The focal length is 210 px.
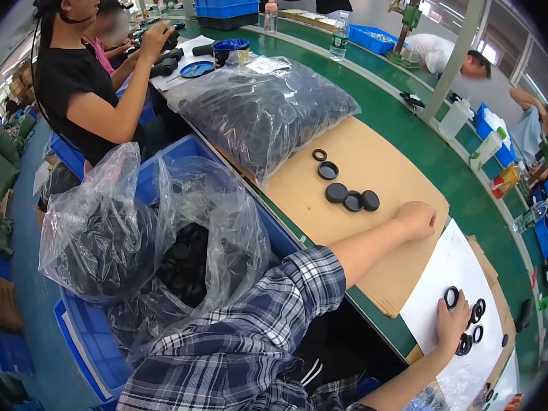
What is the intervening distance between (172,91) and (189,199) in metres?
0.29

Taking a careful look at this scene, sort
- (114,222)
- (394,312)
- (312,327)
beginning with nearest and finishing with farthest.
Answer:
(394,312), (114,222), (312,327)

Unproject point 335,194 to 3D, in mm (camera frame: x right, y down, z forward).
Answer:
(114, -20, 376)

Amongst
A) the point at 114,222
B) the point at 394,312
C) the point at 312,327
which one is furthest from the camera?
the point at 312,327

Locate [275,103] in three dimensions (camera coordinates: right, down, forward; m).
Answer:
(0.005, -0.177, 0.334)

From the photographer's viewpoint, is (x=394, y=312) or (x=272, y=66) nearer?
(x=394, y=312)

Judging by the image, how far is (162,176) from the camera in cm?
41.2

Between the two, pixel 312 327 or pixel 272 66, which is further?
pixel 312 327

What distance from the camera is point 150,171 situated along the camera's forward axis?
447 millimetres

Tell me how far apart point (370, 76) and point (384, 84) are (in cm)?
6.5

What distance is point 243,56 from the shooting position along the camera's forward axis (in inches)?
20.91

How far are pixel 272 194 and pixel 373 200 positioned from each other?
0.20 m

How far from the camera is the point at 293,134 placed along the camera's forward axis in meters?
0.35

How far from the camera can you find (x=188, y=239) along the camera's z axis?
505 millimetres

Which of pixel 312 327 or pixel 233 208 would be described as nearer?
pixel 233 208

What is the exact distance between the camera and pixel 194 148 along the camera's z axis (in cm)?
50.8

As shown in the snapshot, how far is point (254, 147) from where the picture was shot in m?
0.33

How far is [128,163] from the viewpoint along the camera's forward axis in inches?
14.57

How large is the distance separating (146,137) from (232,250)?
0.59m

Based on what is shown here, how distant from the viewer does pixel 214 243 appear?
437 mm

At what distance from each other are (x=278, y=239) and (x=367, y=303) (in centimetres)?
20.7

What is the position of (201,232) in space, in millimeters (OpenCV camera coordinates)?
(-184, 70, 513)

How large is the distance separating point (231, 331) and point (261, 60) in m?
0.49
